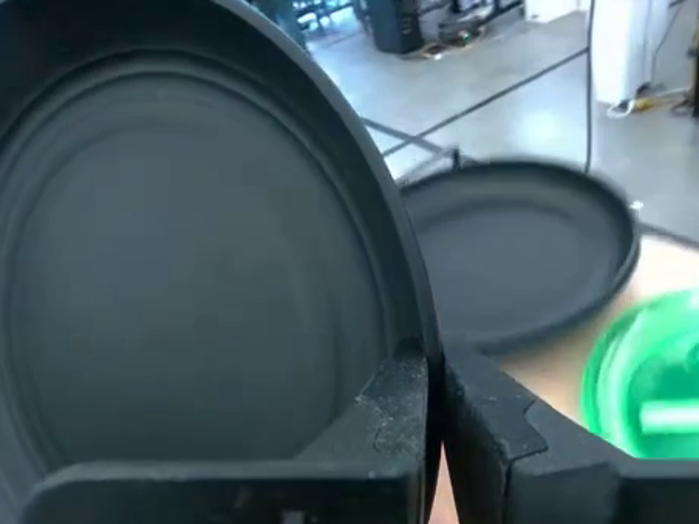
Identify the one closer to the camera: the point at (359,61) or the point at (407,274).
Answer: When the point at (359,61) and the point at (407,274) are compared by distance to the camera, the closer is the point at (407,274).
Distance of the point at (84,118) from the lens? (Unit: millimetres)
Answer: The camera sees the point at (84,118) at a depth of 146 mm.
Can you tell how far the point at (10,456) is from the camera? (Unit: millimetres)
Answer: The point at (10,456) is at a depth of 160 mm.
